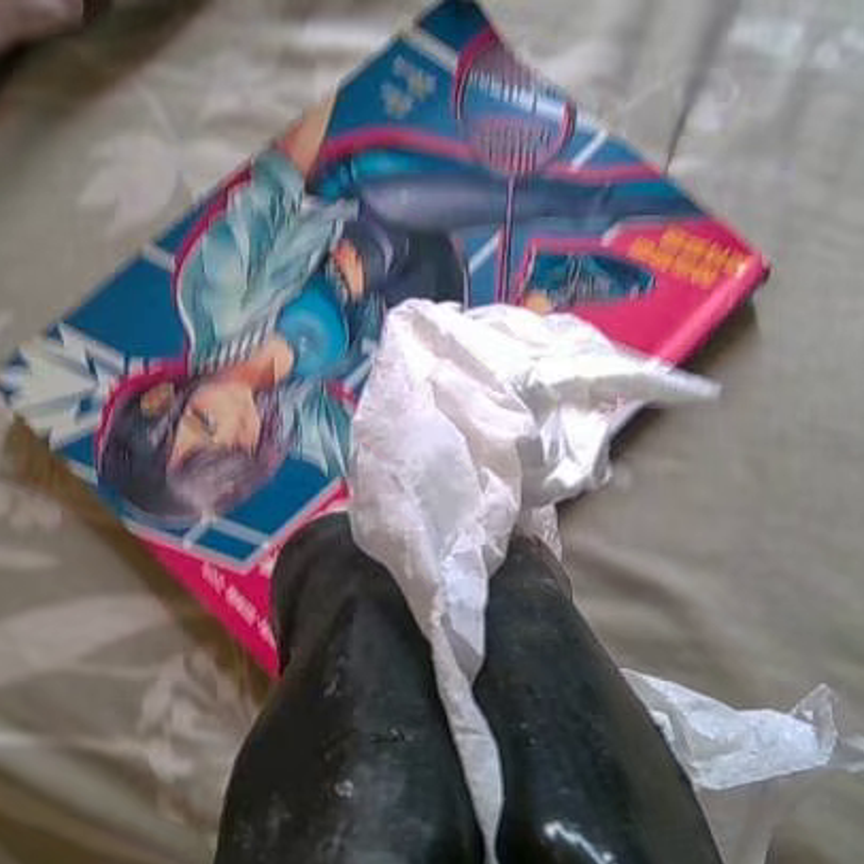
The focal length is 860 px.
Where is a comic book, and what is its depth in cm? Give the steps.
Pixel: (196, 388)
Opposite edges: (134, 532), (611, 138)
Apparent size = √((611 − 134)² + (532 − 138)²) = 619 px
True size ≈ 20.8 cm
Distance from the camera = focal length × true size ÷ apparent size = 860 × 20.8 ÷ 619 = 28.9 cm
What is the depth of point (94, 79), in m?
0.30
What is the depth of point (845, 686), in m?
0.27
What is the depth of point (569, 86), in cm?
30.5
